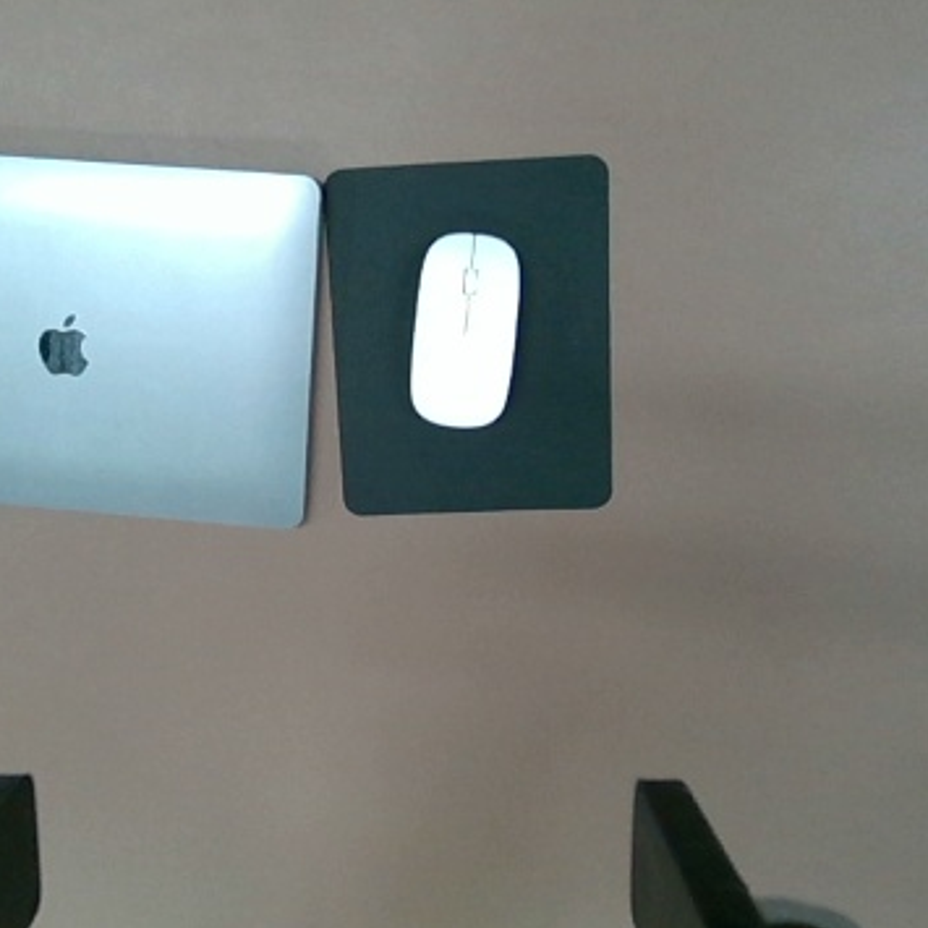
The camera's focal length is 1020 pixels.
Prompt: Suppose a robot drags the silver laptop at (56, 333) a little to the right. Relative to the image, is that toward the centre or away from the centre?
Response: toward the centre

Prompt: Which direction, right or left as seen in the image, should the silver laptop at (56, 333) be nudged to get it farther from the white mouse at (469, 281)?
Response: left

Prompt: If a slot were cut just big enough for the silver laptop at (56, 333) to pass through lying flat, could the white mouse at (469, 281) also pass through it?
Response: yes

